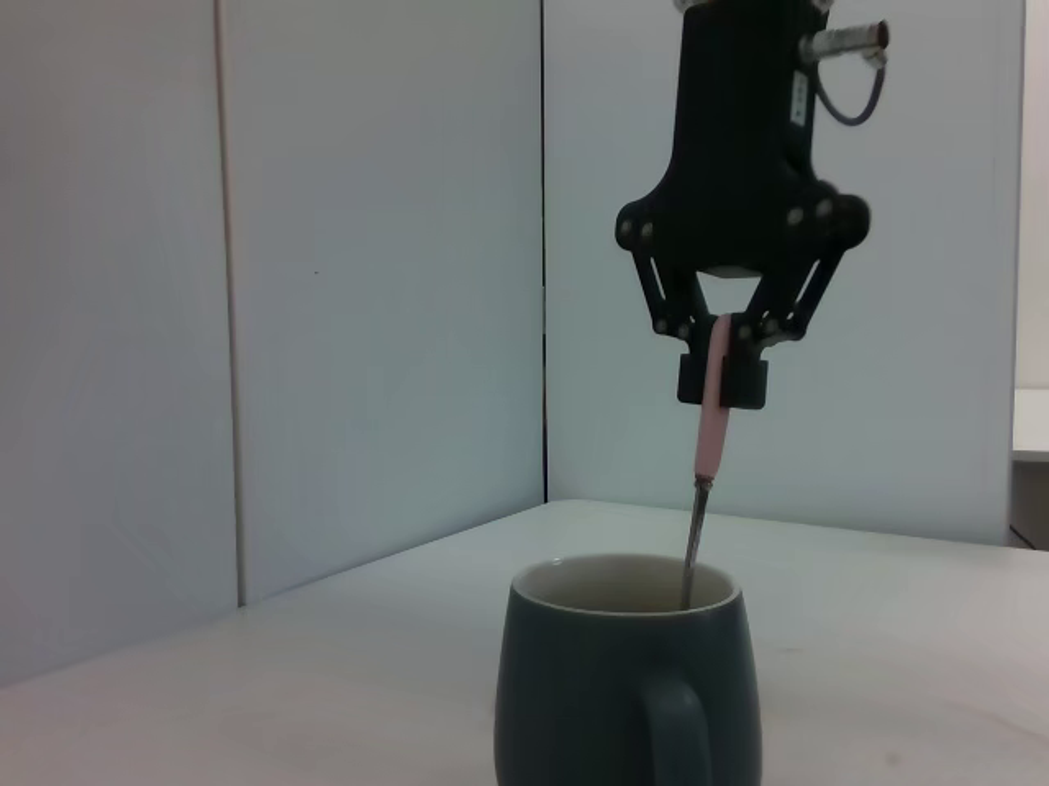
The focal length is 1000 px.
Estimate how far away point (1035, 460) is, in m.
1.497
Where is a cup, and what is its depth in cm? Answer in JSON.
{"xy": [630, 691], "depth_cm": 29.2}
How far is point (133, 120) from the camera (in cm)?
55.2
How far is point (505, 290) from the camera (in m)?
0.895
